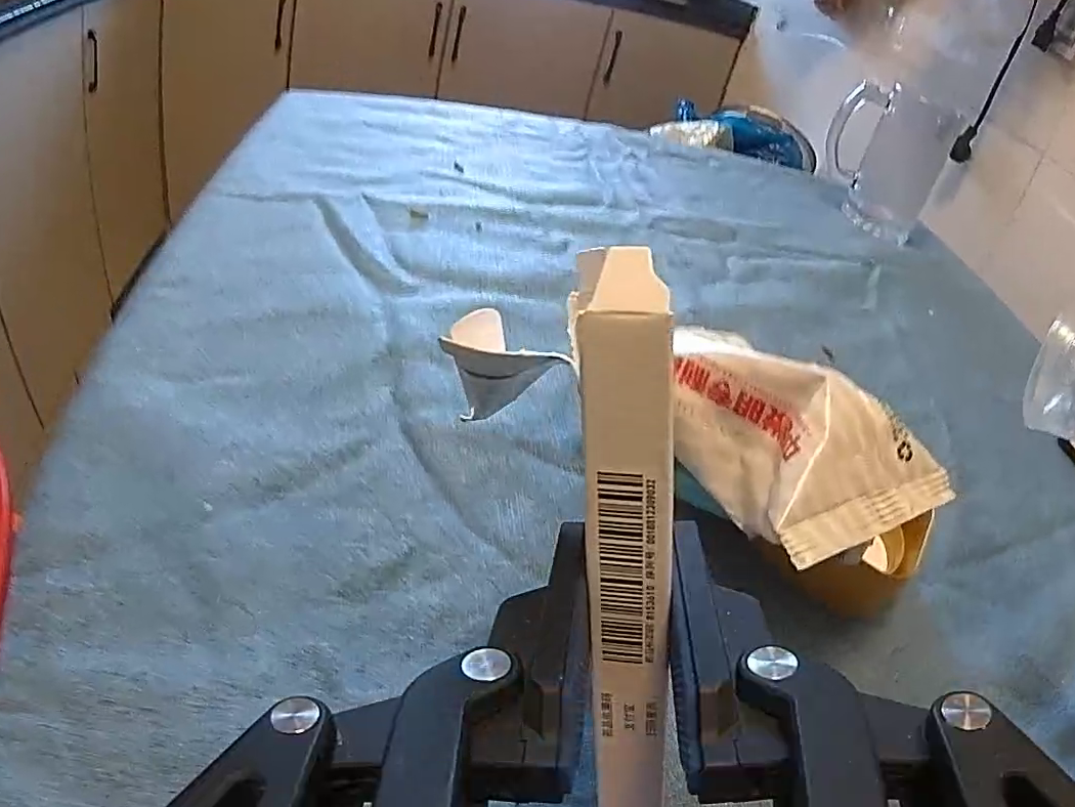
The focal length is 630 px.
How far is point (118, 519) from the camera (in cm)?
15.6
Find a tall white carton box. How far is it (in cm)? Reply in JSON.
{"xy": [625, 475], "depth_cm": 9.4}
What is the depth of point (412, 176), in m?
0.403
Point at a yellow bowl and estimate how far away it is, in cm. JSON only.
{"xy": [870, 567], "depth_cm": 20.6}
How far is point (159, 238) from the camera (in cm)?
128.9
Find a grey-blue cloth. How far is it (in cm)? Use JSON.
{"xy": [276, 434], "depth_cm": 21.0}
